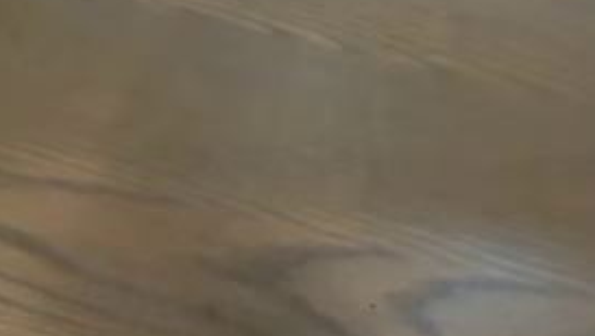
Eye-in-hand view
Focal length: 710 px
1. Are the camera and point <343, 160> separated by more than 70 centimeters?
no
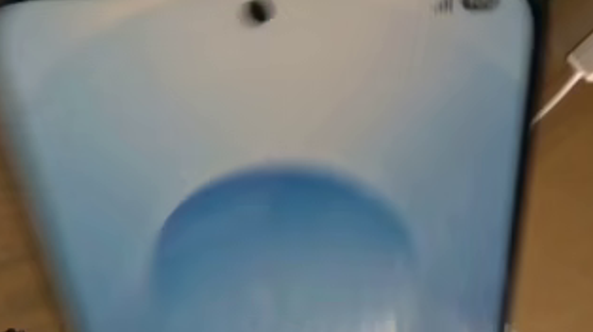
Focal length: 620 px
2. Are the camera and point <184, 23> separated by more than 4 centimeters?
yes
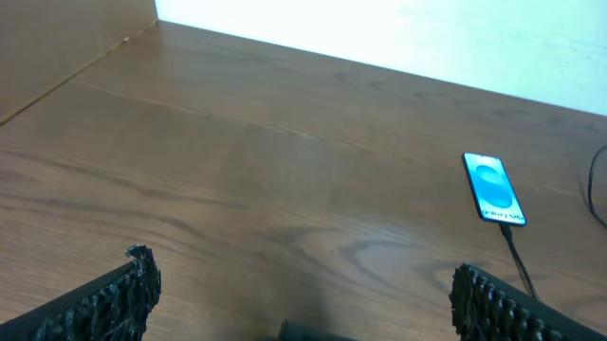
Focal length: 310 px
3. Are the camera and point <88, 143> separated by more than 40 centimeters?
yes
